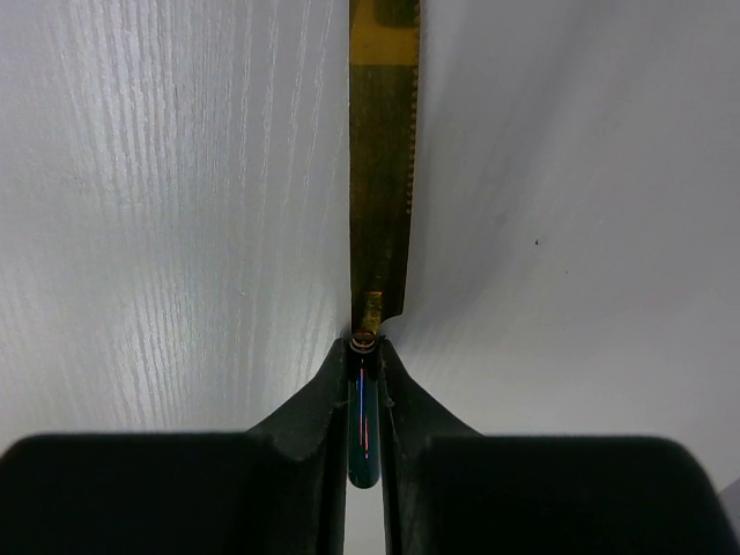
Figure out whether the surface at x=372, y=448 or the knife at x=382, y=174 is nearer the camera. knife at x=382, y=174
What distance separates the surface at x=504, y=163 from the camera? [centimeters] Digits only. 11.2
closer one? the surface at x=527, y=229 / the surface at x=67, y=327 surface at x=527, y=229
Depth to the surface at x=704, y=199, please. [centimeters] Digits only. 11.9
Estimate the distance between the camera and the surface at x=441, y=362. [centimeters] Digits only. 15.6
